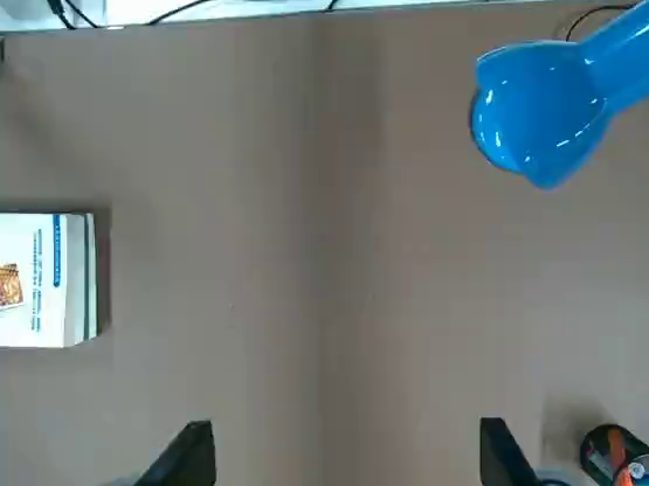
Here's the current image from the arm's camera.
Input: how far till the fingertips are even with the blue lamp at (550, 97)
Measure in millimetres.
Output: ~150 mm
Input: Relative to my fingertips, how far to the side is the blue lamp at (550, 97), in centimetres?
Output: 11.9 cm to the right
